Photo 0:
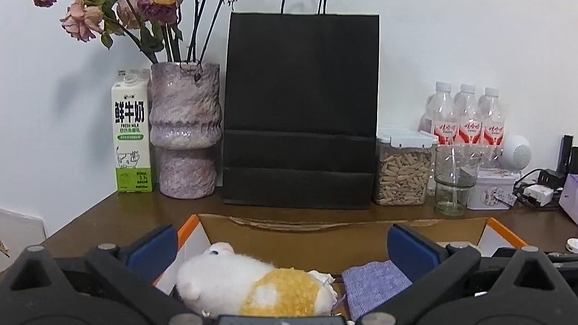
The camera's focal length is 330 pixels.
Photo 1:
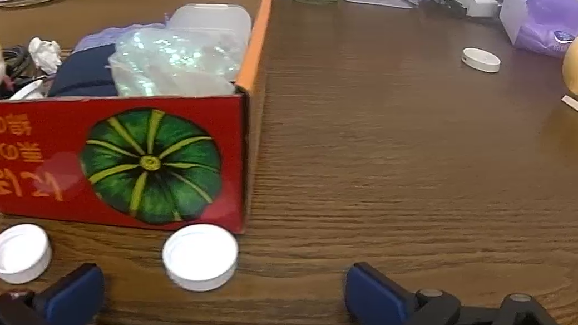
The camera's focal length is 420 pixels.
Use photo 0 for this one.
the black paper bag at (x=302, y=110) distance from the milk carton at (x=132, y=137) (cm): 31
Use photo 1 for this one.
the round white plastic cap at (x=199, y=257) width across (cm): 3
